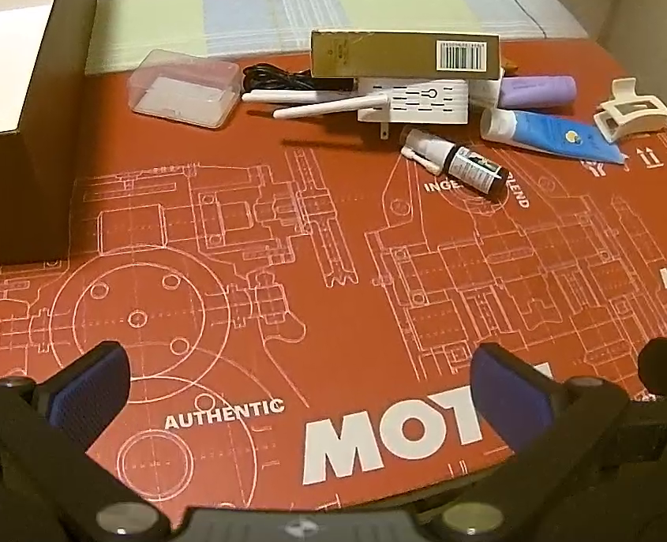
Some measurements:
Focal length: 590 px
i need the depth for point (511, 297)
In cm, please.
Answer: Roughly 39.4 centimeters
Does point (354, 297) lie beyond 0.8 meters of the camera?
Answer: No
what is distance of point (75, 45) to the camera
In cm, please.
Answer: Roughly 42.7 centimeters
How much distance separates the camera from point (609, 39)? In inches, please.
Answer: Roughly 44.6 inches
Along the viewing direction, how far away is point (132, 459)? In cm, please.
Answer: Roughly 30.2 centimeters
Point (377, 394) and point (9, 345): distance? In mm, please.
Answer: Roughly 230 millimeters
